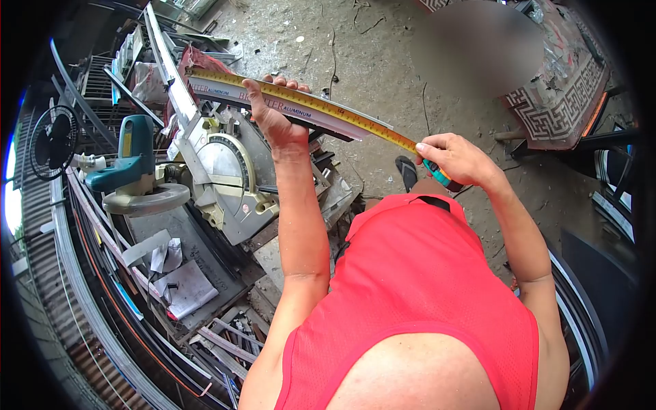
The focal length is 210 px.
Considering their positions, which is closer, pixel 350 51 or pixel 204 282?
pixel 204 282

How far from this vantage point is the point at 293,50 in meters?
1.237

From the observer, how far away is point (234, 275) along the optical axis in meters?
0.730

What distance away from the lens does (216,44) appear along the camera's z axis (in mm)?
1385

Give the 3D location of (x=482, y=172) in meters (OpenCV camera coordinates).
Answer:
(0.209, -0.044, 0.222)

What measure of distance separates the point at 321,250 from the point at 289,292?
9.2 cm

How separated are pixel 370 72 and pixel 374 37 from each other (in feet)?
0.965

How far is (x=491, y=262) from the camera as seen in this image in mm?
1216

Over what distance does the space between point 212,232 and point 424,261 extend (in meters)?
0.743

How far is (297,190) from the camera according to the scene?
0.331 metres

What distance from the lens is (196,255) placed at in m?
0.688

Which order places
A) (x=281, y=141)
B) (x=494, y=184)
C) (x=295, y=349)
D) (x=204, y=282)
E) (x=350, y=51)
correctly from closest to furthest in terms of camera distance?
(x=295, y=349), (x=494, y=184), (x=281, y=141), (x=204, y=282), (x=350, y=51)

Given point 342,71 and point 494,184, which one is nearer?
point 494,184

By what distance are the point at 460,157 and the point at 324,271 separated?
0.290 m

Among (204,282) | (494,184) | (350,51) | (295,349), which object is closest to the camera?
(295,349)

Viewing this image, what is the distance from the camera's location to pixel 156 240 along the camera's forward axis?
531 millimetres

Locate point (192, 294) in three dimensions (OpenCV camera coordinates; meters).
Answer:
(-0.466, 0.308, 0.563)

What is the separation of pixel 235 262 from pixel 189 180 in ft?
1.175

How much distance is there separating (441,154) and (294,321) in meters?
0.308

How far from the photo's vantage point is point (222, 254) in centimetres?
72.5

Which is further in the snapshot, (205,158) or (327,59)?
(327,59)

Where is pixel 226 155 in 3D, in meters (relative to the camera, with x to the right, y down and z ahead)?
(-0.326, -0.161, 0.605)

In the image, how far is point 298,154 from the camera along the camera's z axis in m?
0.325
